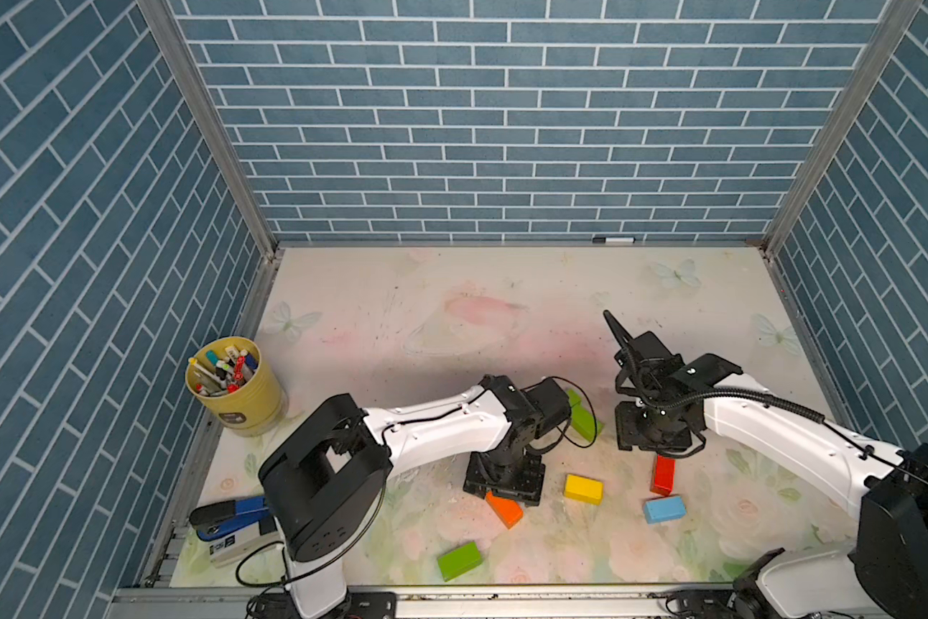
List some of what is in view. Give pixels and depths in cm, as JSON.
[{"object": "yellow block", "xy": [576, 487], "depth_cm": 85.9}, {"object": "red block", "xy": [662, 477], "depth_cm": 87.7}, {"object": "yellow pen cup", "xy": [229, 377], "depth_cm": 89.9}]
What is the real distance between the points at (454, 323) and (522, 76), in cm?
49.5
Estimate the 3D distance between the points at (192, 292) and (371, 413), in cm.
65.7
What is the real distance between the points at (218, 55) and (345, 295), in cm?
50.2
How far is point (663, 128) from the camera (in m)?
1.04
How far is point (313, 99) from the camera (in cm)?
98.9
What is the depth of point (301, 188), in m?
1.15
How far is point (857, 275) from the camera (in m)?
0.98
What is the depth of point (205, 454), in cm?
94.9
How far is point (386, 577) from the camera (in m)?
0.79
